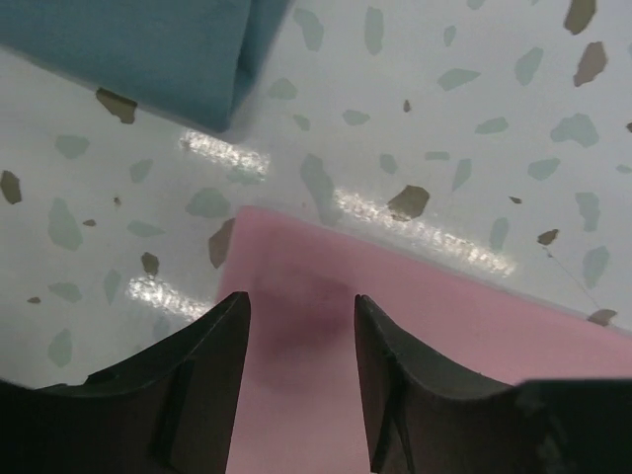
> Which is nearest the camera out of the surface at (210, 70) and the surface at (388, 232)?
The surface at (210, 70)
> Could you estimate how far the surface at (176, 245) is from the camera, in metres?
0.166 m
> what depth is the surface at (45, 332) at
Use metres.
0.167 m
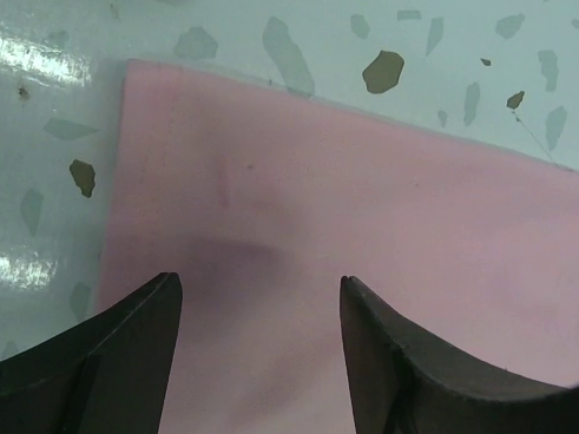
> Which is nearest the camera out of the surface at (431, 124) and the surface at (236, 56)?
The surface at (236, 56)
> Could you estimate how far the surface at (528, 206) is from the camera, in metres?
0.215 m
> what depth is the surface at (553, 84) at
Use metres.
0.206 m
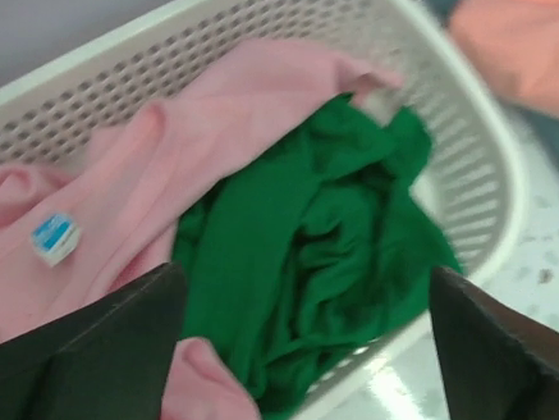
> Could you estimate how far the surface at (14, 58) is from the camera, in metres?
0.301 m
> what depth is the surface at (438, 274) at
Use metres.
0.138 m
